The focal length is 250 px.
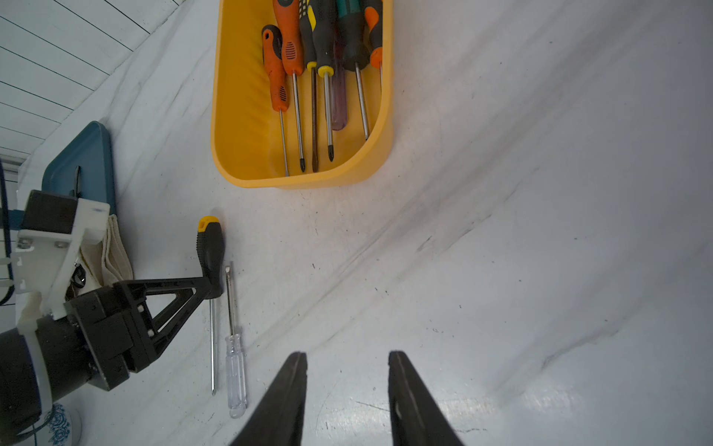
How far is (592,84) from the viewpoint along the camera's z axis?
0.173 m

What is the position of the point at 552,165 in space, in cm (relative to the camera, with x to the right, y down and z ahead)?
(14.7, -3.8, 17.8)

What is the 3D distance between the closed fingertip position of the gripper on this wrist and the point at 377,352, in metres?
0.132

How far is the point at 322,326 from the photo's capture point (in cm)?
23.6

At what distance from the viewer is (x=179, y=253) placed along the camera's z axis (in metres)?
0.326

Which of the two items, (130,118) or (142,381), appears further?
(130,118)

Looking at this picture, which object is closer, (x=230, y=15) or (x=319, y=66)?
(x=319, y=66)

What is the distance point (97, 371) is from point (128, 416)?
25.3 centimetres

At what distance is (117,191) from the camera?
0.402m

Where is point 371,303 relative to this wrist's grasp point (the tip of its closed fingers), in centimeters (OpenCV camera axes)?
(2.0, 1.5, 12.5)

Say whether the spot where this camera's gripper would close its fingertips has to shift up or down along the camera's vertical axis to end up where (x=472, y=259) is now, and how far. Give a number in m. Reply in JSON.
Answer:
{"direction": "up", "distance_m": 0.025}

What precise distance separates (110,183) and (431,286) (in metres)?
0.502

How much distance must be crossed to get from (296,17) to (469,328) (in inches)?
12.29

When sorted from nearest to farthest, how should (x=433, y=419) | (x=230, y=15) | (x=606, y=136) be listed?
(x=433, y=419) → (x=606, y=136) → (x=230, y=15)

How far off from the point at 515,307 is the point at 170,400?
391 millimetres

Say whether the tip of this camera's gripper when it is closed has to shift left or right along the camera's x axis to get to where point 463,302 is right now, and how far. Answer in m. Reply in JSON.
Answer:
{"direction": "right", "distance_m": 0.089}

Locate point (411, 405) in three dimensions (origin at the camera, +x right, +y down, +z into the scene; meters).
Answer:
(0.017, 0.046, 0.068)

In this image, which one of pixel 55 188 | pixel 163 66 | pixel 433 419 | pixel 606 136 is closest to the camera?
pixel 433 419

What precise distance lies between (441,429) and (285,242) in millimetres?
222

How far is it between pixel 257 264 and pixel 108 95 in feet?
1.478

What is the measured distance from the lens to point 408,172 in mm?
218

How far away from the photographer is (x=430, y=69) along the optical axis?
218 mm

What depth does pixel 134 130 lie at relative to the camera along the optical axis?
400 millimetres

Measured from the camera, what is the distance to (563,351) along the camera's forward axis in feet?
0.544

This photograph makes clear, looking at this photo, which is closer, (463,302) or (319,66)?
(463,302)

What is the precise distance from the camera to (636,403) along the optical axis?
150 millimetres

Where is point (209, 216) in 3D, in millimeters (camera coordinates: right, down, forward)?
(-173, -8, 312)
